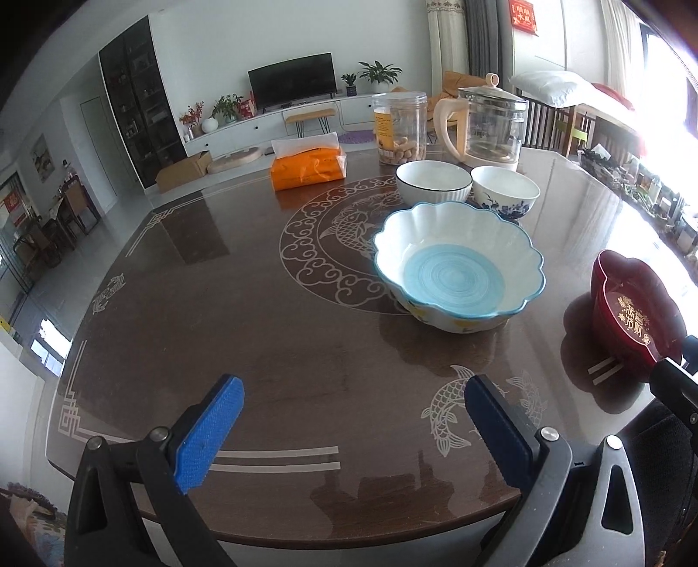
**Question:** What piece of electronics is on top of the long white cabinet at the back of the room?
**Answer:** A black television

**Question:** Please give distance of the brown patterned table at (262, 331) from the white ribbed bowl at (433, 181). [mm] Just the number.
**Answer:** 329

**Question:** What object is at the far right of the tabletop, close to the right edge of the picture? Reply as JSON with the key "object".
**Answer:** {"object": "dark red scalloped dish"}

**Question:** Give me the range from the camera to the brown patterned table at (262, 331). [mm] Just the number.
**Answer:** 272

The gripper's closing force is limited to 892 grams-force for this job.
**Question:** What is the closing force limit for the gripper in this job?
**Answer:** The closing force limit is 892 grams-force.

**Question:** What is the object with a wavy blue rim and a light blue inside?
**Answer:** It is a large scalloped bowl.

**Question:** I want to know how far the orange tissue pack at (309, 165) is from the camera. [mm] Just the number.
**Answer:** 464

